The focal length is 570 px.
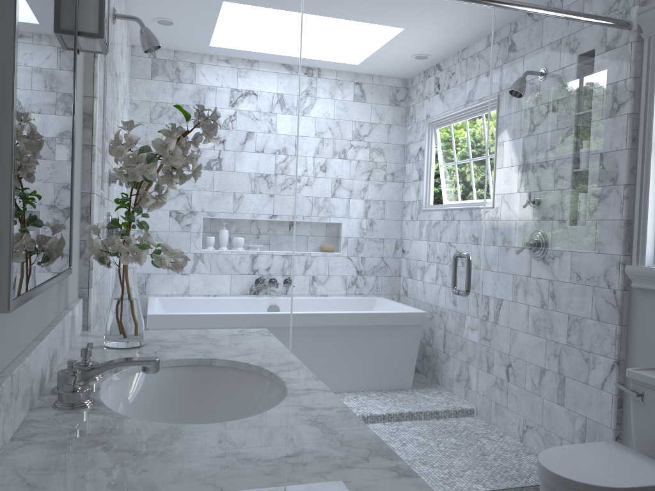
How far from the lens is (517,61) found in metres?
6.36

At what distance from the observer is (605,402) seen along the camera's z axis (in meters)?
4.86

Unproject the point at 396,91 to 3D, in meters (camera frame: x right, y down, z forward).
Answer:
(0.88, -1.96, 7.23)

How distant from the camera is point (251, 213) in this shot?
20.7 feet

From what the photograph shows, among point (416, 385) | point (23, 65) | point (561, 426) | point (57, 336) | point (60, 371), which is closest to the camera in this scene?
point (23, 65)

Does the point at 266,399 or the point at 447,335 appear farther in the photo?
the point at 447,335

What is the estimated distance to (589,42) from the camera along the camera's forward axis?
6152 millimetres

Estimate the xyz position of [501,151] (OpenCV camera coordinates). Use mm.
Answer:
(1841, -997, 5993)

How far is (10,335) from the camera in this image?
1008 millimetres

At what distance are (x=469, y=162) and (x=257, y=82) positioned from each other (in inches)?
107

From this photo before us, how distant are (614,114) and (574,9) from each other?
10.8 feet

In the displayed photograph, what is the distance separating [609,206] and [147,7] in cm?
537

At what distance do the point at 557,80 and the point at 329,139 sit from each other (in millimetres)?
2593

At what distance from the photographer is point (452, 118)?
663 centimetres

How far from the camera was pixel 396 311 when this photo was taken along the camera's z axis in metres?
5.80

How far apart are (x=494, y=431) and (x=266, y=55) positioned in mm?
4940

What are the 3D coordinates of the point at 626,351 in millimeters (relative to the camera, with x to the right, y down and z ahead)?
(1379, 491, 2616)

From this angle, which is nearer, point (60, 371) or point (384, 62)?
point (60, 371)

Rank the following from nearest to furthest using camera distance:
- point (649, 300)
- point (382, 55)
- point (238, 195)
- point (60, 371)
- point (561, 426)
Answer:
point (60, 371) → point (649, 300) → point (561, 426) → point (238, 195) → point (382, 55)

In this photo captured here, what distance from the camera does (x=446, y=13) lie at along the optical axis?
642 centimetres

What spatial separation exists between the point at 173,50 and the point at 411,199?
135 inches

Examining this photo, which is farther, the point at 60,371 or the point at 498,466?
the point at 498,466

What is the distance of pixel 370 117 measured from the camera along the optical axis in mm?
7014
